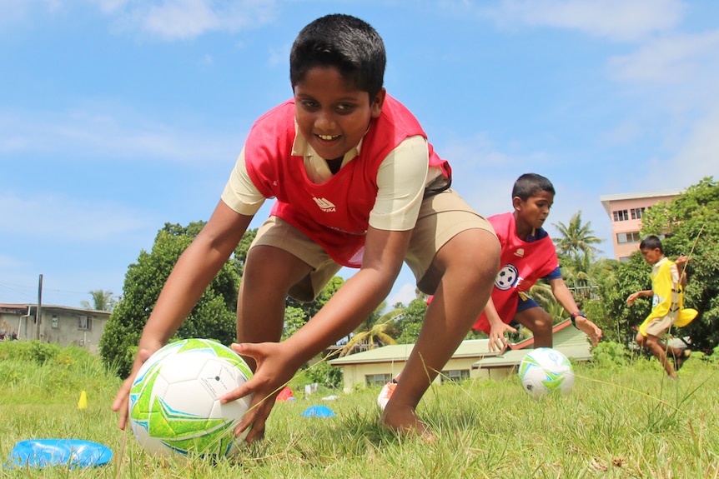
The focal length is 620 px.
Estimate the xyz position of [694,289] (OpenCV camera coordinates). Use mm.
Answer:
(9982, 1492, 18406)

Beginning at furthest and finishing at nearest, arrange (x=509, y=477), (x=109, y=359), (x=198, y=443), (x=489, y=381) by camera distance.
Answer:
(x=109, y=359) > (x=489, y=381) > (x=198, y=443) > (x=509, y=477)

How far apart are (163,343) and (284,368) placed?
746 millimetres

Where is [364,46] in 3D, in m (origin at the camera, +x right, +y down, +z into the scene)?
(0.02, -0.74, 2.36)

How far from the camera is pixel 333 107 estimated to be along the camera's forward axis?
235 centimetres

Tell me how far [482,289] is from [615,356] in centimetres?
996

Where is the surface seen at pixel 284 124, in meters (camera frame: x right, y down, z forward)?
(-0.33, -0.51, 2.74)

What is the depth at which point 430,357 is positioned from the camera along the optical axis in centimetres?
265

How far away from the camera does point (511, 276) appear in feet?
19.1

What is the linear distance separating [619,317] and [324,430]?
58.5 ft

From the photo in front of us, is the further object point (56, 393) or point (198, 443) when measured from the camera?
point (56, 393)

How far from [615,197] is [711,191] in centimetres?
4531

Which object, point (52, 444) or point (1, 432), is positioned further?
point (1, 432)

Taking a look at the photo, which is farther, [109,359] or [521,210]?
[109,359]

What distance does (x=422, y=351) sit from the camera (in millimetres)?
2658

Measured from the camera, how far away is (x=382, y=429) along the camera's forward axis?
8.22ft

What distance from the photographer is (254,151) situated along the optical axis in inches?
109

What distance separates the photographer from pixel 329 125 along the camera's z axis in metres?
2.37

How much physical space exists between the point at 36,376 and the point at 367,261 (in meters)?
14.7

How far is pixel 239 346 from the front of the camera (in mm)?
1935

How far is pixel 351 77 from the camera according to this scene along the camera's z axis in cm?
230

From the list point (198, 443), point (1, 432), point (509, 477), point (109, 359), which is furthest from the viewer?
point (109, 359)

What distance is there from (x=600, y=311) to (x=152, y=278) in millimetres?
16974
